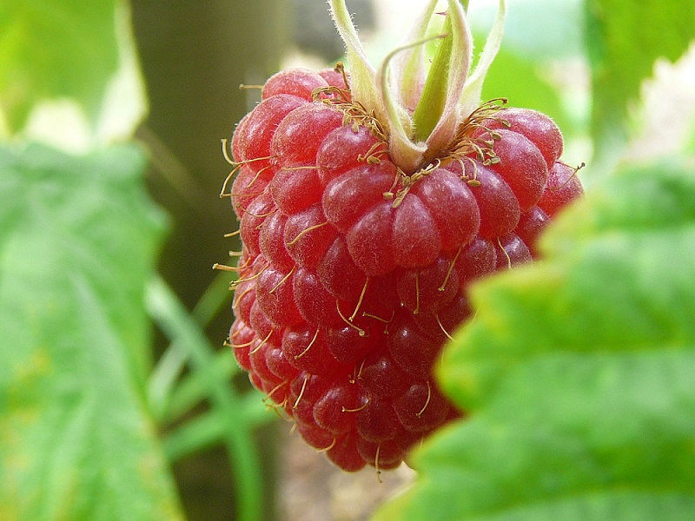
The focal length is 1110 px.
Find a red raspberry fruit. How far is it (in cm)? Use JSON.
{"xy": [374, 256], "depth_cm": 6.6}
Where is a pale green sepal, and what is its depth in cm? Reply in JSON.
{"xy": [399, 120], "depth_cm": 6.7}
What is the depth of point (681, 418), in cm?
4.8
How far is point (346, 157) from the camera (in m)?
0.068
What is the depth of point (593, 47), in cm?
9.5
